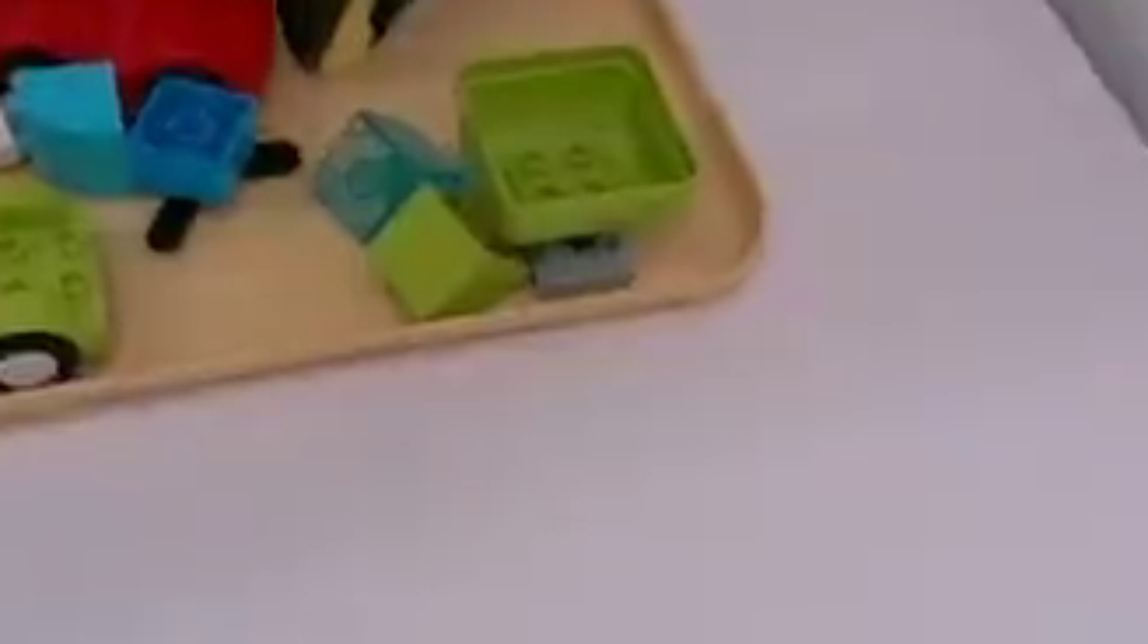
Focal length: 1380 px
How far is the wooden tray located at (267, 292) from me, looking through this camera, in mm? The wooden tray located at (267, 292) sits about 426 mm away.
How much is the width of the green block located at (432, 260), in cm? Around 3.8 cm across.
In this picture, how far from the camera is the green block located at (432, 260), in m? 0.412 m or so.
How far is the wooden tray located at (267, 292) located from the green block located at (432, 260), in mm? Estimated: 55 mm.
